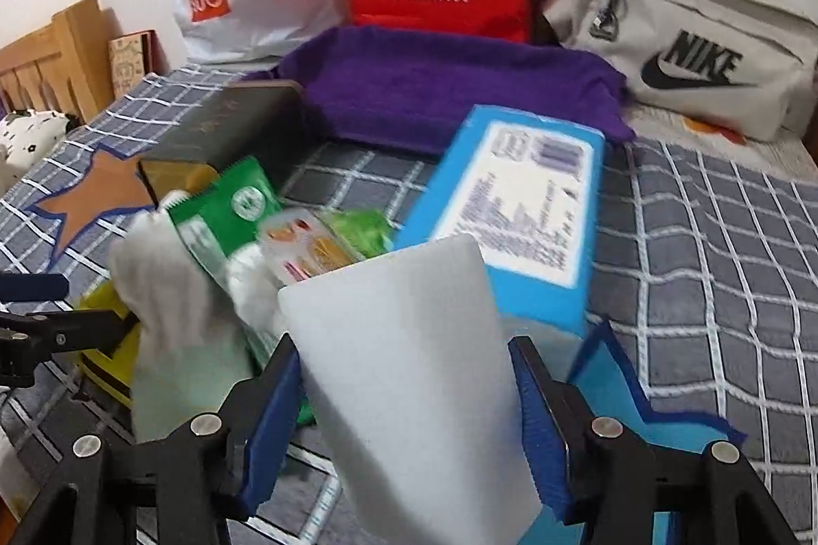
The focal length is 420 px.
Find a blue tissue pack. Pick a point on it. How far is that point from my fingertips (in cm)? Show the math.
Where the fingertips would meet: pixel (410, 352), depth ≈ 12.9 cm
Blue tissue pack: pixel (529, 209), depth ≈ 19.3 cm
Ahead = object depth - fingertip depth = 19.3 - 12.9 = 6.4 cm
Right of the fingertips ≈ 5.7 cm
Down from the fingertips ≈ -4.9 cm
Total distance = √(ahead² + right² + down²) = √(6.4² + 5.7² + (-4.9)²) = 9.9 cm
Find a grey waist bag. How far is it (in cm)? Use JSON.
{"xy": [694, 51], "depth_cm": 33.6}
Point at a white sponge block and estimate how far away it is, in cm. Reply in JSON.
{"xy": [413, 387], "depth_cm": 8.9}
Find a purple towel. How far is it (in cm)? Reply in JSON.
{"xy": [454, 92], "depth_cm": 40.4}
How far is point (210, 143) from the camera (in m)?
0.245
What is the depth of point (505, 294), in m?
0.161
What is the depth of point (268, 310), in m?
0.159
